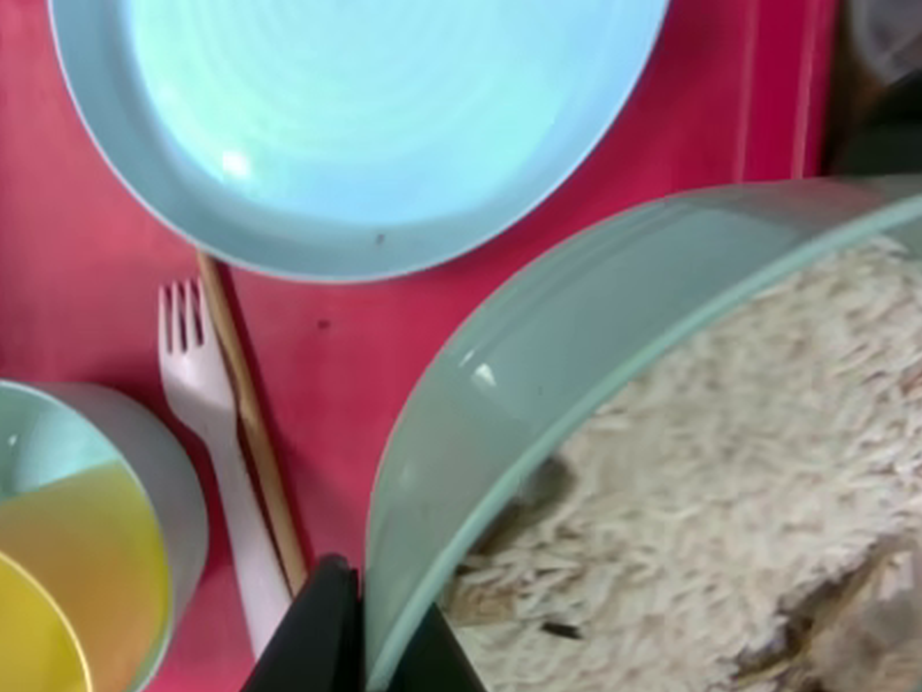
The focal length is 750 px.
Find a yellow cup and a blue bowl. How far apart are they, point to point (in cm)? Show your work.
Yellow cup: pixel (10, 603), depth ≈ 22.9 cm
Blue bowl: pixel (352, 67), depth ≈ 22.7 cm
Offset in the image plane ≈ 19.6 cm
Depth offset = 22.9 − 22.7 = 0.2 cm
Total distance = √(offset in the image plane² + depth offset²) = √(19.6² + 0.2²) = 19.6 cm
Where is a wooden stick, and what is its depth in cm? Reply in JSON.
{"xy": [249, 410], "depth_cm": 25.5}
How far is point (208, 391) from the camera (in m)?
0.254
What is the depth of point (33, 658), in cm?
22.8
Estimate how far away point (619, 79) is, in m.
0.195
